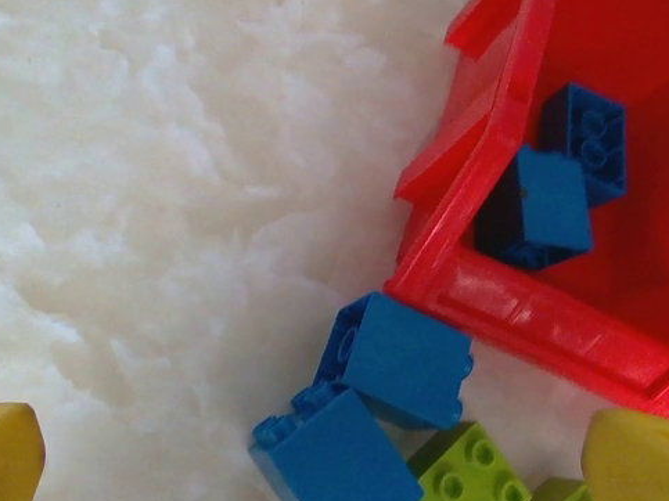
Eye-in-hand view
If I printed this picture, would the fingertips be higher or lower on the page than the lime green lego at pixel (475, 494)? Higher
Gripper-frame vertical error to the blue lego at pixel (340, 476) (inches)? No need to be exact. 2 inches down
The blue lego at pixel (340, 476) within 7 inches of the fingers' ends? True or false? True
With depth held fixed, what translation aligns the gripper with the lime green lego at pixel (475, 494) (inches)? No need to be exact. 2 inches right, then 3 inches down
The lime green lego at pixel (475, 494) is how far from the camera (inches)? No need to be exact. About 7 inches
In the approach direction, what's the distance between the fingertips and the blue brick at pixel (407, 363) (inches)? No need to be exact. About 3 inches
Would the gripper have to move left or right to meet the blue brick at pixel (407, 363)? Right
